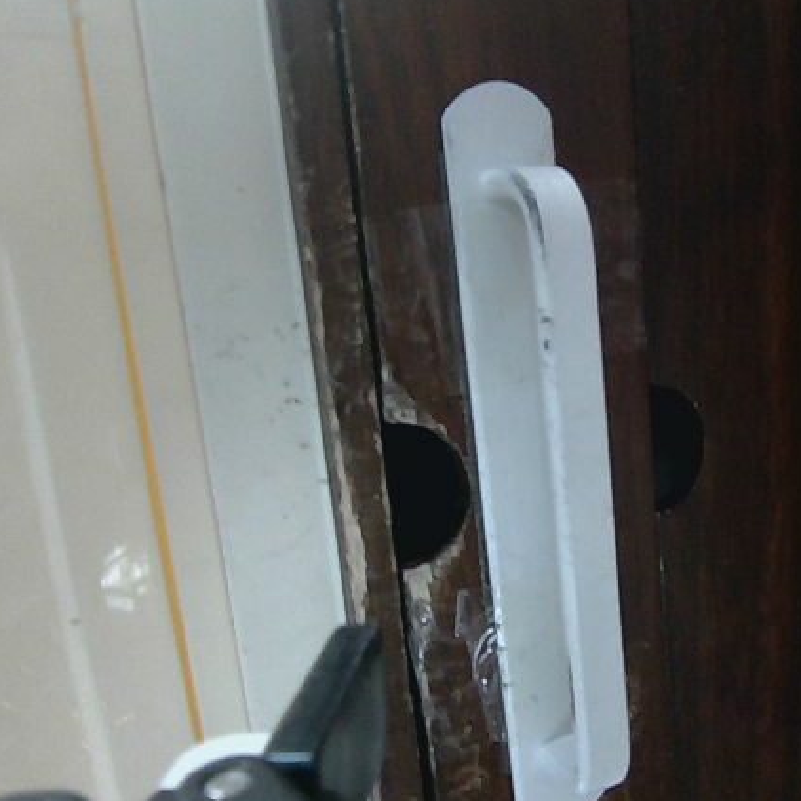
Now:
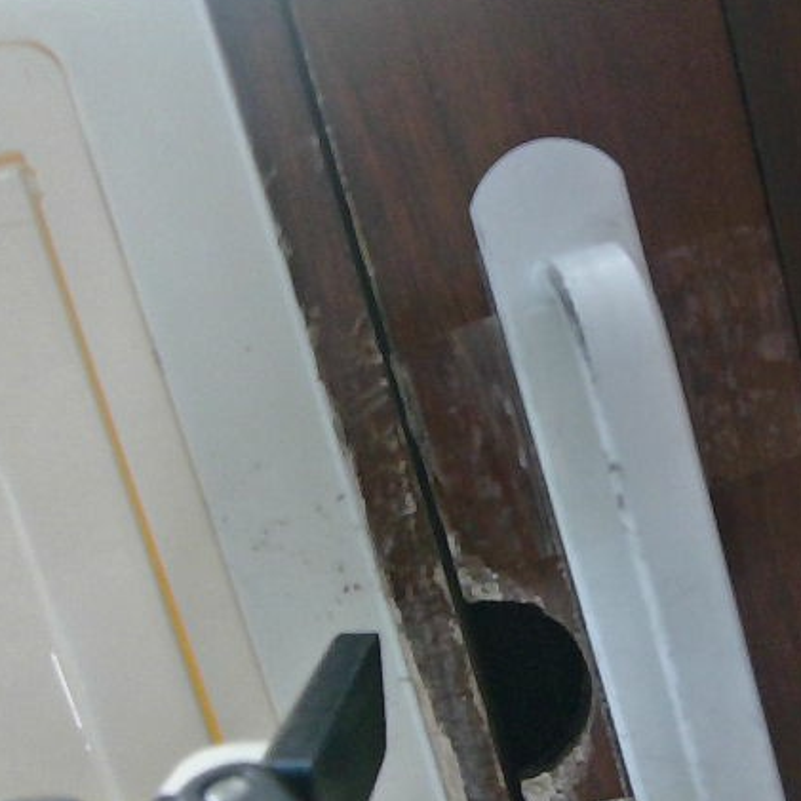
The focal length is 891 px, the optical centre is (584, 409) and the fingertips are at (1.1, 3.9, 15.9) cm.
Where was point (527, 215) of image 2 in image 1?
[484, 135]
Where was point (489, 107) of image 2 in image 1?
[465, 47]
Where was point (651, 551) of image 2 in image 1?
[562, 383]
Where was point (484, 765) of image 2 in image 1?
[382, 552]
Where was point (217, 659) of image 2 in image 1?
[171, 447]
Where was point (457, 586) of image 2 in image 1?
[382, 409]
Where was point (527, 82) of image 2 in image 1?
[493, 35]
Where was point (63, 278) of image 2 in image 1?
[91, 95]
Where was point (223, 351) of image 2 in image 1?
[221, 188]
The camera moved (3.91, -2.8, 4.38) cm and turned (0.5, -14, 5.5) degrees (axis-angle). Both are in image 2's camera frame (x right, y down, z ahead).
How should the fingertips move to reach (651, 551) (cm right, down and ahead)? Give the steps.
Match in image 1: (562, 383)
Lens distortion: small
With the camera's turn undone = (562, 383) rotated by (-0.5, 14, -5.5) degrees = (780, 382)
Shift in y = 382 - 551 = -169 px
Pixels from centre = 382 - 409 = -27 px
Depth = (focal length · move down - pixels from centre · move ahead) / shift = (891 · (-2.8) - (-27) · 4.38) / (-169) = (-2494.8 - (-118.26)) / (-169) = -2376.54 / (-169) = 14.1 cm
Right of the camera = (x - centre x) · depth / focal length = (651 - 584) · 14.1 / 891 = 1.1 cm
Down from the camera = (y - centre y) · depth / focal length = (551 - 409) · 14.1 / 891 = 2.2 cm
From the fingertips = (right, down, depth) - fingertips = (1.1, 2.2, 14.1) - (1.1, 3.9, 15.9) = (0.0, -1.7, -1.8) cm
If I closed now, would that point be between the fingertips? no
